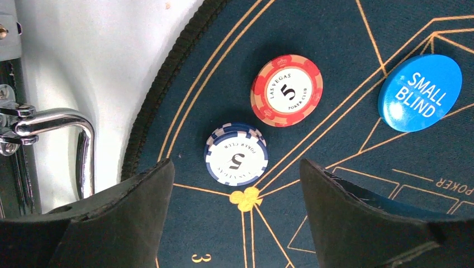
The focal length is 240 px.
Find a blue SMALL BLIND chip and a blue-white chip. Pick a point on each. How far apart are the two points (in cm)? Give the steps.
Blue SMALL BLIND chip: pixel (420, 90), depth ≈ 14.8 cm
Blue-white chip: pixel (236, 154), depth ≈ 15.3 cm
Gap across the image ≈ 12.1 cm
Depth gap = 15.3 - 14.8 = 0.5 cm
Straight-line distance = √(gap across the image² + depth gap²) = √(12.1² + 0.5²) = 12.1 cm
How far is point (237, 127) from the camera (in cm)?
15.1
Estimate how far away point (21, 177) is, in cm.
13.8
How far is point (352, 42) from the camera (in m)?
0.137
